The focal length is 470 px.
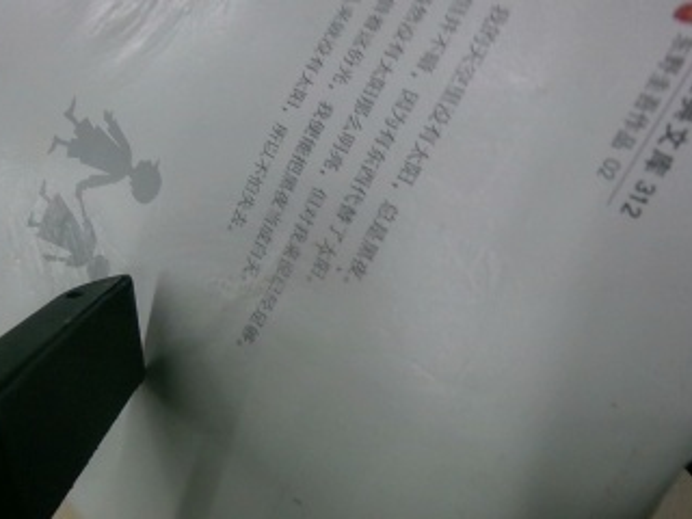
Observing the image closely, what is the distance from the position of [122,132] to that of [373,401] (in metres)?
0.075

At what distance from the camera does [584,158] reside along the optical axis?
6.4 cm

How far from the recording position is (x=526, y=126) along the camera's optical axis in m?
0.068

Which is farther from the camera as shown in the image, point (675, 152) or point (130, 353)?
point (130, 353)

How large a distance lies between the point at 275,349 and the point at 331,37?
0.177 feet

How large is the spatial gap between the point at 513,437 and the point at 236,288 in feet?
0.159

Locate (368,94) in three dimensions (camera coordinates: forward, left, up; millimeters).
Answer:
(76, -4, 27)

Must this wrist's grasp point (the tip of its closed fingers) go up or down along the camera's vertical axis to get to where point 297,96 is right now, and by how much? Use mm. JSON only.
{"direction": "up", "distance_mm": 36}

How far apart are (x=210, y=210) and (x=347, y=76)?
3.3 centimetres

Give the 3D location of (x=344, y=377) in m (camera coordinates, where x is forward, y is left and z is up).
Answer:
(0.072, 0.000, -0.018)

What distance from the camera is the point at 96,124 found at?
9.9cm

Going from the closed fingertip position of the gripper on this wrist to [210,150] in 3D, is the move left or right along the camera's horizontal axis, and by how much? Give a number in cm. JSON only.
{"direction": "left", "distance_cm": 2.9}

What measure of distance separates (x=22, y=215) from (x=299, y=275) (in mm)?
77

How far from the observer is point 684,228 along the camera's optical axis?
0.059 metres

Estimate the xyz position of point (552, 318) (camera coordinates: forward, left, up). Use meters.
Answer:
(0.062, -0.027, -0.008)

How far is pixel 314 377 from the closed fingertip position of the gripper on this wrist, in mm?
43

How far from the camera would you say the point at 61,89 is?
0.352ft

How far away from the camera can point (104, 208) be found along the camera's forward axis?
9.5 centimetres

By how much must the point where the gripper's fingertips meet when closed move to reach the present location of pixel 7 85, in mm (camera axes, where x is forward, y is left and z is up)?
(8, 96, 55)

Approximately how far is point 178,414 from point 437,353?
0.049 meters

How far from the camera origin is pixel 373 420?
0.070 metres

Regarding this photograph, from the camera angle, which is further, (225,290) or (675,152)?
(225,290)

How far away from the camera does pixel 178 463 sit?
0.084m

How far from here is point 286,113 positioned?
0.081 metres
